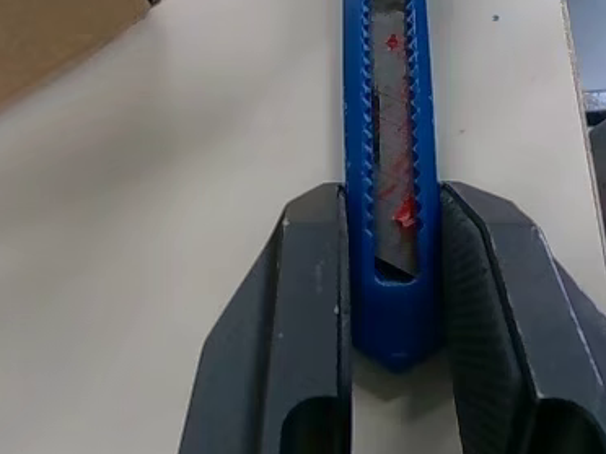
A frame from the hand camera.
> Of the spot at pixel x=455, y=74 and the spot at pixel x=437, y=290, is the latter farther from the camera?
No
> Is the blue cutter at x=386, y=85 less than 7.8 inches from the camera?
Yes
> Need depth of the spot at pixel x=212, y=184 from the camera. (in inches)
About 4.3 inches
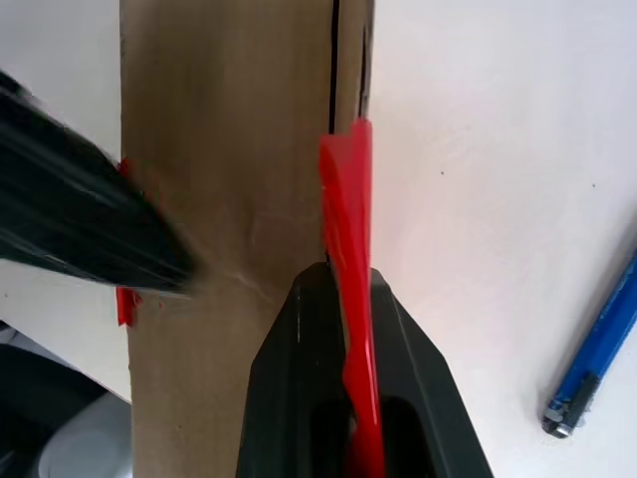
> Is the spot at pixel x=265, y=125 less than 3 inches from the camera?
No
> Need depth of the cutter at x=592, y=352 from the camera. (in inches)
About 6.5 inches
